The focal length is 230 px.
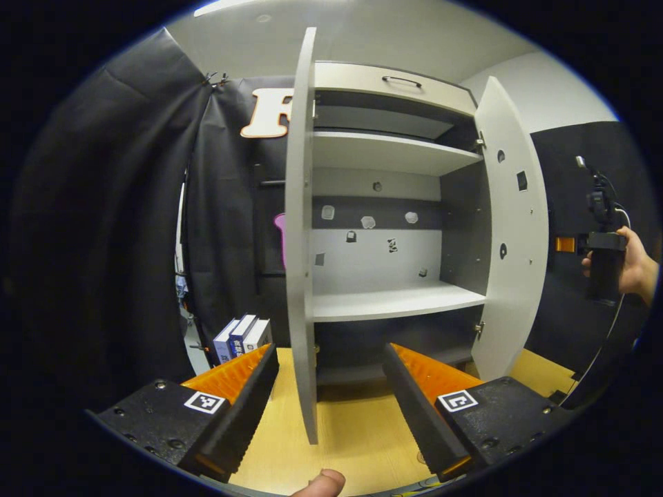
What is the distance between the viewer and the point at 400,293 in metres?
0.595

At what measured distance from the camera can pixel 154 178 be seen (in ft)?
1.624

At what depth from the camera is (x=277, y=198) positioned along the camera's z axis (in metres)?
0.714

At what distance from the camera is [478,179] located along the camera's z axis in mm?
496

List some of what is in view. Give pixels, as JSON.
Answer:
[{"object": "light wooden tabletop", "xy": [345, 435]}]

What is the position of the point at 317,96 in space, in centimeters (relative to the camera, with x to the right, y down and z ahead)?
(-3.6, -44.6, 44.0)

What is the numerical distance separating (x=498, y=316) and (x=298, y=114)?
0.593m

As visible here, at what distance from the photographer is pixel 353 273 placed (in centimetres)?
70.7

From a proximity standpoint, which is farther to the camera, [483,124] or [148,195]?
[148,195]

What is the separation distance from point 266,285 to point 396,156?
0.630 meters

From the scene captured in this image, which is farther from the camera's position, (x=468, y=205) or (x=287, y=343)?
(x=287, y=343)

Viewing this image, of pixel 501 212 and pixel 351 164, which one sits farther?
pixel 351 164

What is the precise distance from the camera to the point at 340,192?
0.690 metres

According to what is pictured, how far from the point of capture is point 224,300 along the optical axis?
712 millimetres

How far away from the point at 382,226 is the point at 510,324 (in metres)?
0.510

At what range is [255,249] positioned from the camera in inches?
28.36

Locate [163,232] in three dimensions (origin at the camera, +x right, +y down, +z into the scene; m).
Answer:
(-0.536, -0.062, 0.555)

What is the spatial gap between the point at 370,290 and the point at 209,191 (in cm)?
66.2
